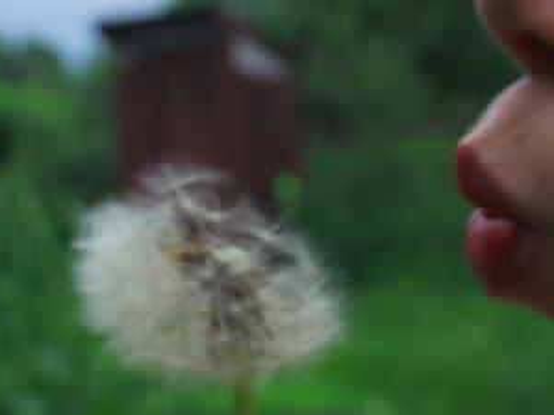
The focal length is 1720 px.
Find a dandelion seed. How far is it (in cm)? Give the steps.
Position in the image: (201, 282)
Edge pixels: (80, 236), (334, 336)
Apparent span = √((334 − 80)² + (336 − 236)²) = 273 px
Physical span ≈ 4.9 cm
Distance from the camera = focal length × physical span ÷ apparent span = 1720 × 4.9 ÷ 273 = 30.9 cm
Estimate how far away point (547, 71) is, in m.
0.279
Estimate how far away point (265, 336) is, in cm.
30.4
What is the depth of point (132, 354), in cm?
30.7
